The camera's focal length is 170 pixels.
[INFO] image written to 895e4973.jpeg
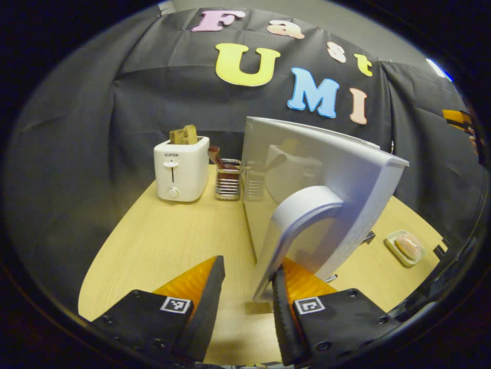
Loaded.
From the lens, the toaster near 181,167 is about 39.5 cm away.
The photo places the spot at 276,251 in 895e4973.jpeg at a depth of 9.7 cm.
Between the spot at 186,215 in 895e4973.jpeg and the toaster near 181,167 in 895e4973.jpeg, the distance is 13.6 cm.
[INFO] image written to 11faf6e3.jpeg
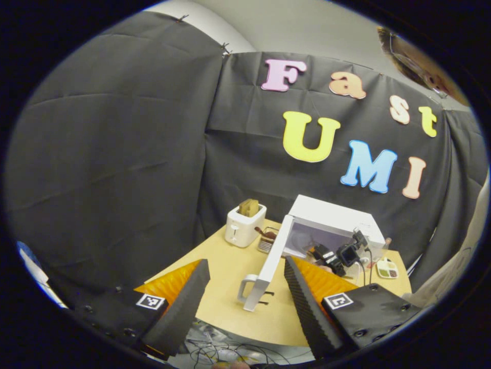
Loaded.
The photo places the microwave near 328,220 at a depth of 57.7 cm.
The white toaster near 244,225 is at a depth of 69.1 cm.
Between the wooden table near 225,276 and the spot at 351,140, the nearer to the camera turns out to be the wooden table near 225,276.
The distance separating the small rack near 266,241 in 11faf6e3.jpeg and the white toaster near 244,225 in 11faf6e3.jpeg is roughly 13.9 cm.
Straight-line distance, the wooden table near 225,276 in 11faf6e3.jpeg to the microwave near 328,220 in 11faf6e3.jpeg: 47.7 cm.
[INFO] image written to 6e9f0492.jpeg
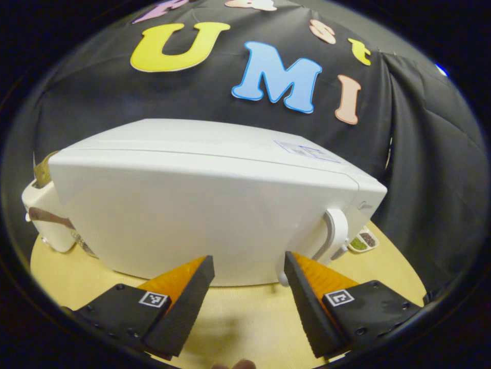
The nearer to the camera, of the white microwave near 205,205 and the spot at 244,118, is the white microwave near 205,205.
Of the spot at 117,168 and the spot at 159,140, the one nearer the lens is the spot at 117,168.
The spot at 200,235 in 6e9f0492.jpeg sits 15.0 cm from the camera.
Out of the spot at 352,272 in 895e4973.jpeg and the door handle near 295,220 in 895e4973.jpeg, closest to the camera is the door handle near 295,220 in 895e4973.jpeg.
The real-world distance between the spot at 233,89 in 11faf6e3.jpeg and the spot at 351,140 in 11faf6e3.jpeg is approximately 87.8 cm.
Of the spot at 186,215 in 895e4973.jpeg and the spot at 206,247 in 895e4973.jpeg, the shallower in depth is the spot at 206,247 in 895e4973.jpeg.
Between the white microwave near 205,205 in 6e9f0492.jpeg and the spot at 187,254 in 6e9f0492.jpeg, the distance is 8.4 cm.
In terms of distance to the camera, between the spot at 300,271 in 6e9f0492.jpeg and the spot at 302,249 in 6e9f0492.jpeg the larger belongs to the spot at 302,249 in 6e9f0492.jpeg.
